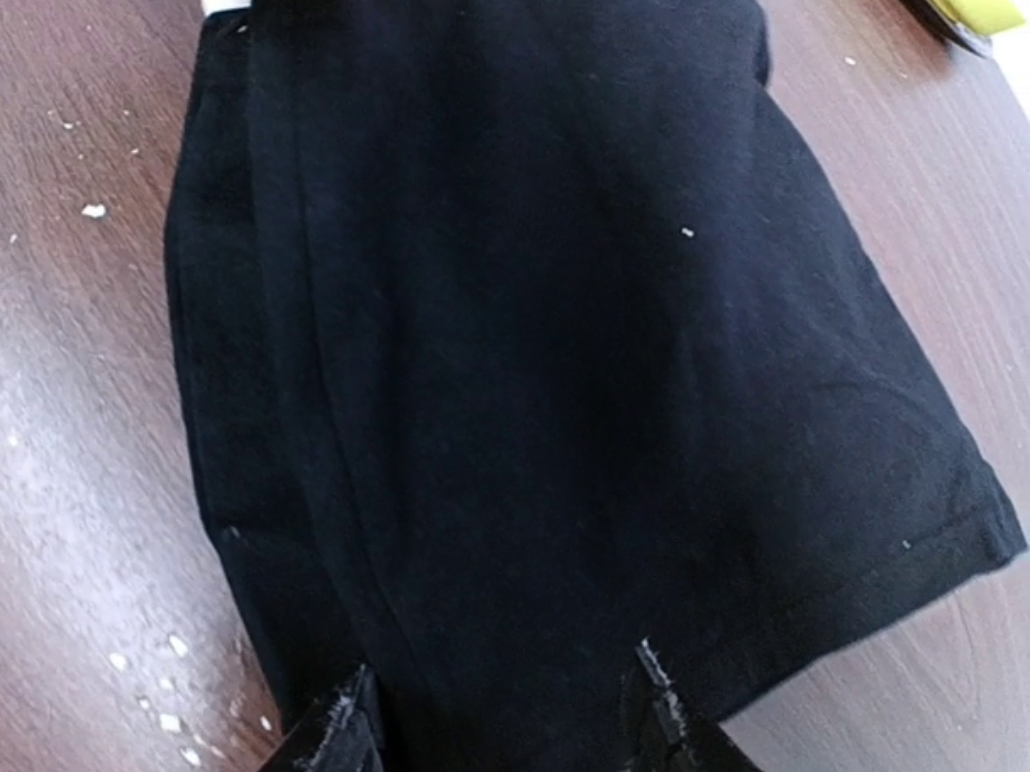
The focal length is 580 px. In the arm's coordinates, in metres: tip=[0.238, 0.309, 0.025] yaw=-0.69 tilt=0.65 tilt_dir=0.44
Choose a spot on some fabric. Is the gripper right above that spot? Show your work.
Fabric: pixel (558, 381)
Where the gripper would land: (495, 684)
Gap right in the picture ≈ 0.012 m
Gap up in the picture ≈ 0.058 m
Picture right, in the arm's axes = (cos(yaw), sin(yaw)) = (cos(-0.69), sin(-0.69)) = (0.771, -0.637)
Picture up, in the arm's axes = (-sin(yaw), cos(yaw)) = (0.637, 0.771)
Move = gap right · picture right + gap up · picture up = 0.012 · (0.771, -0.637) + 0.058 · (0.637, 0.771) = (0.046, 0.037) m
New position = tip + move = (0.238, 0.309) + (0.046, 0.037) = (0.284, 0.346) m
Length of the move = √(0.046² + 0.037²) = 0.059 m
Lined up (within 0.02 m)? 0.059 ≥ 0.02, so no
